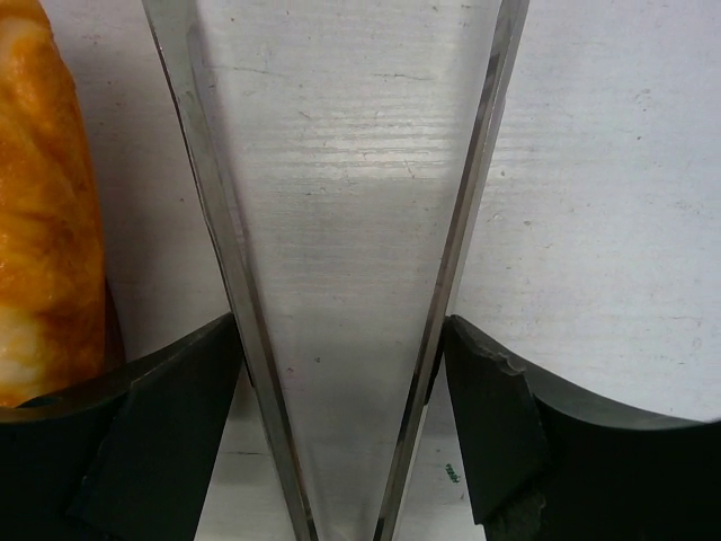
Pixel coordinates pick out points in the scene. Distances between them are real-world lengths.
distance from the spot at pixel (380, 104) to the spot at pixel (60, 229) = 95 millimeters
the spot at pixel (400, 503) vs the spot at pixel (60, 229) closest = the spot at pixel (60, 229)
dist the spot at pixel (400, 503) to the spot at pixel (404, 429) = 30 millimeters
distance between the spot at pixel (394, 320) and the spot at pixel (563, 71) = 95 millimeters
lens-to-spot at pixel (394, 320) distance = 151 millimeters
